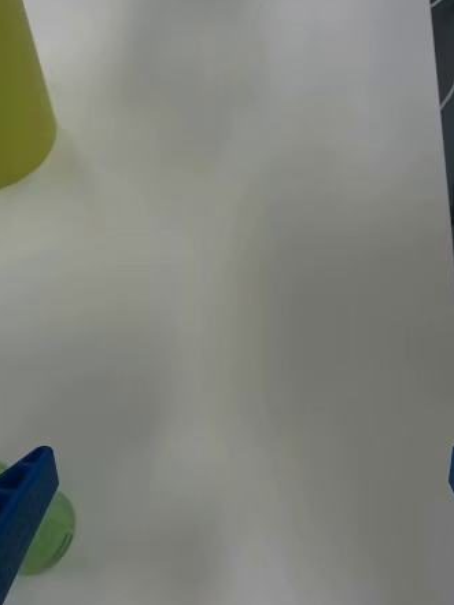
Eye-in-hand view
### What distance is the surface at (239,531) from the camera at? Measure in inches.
Close to 16.3 in.

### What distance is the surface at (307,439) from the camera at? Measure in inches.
Close to 17.7 in.

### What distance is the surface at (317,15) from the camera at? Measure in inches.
Close to 28.1 in.

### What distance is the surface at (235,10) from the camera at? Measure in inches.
Close to 28.4 in.

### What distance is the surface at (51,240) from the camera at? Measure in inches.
Close to 21.5 in.

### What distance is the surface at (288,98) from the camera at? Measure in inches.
Close to 25.2 in.

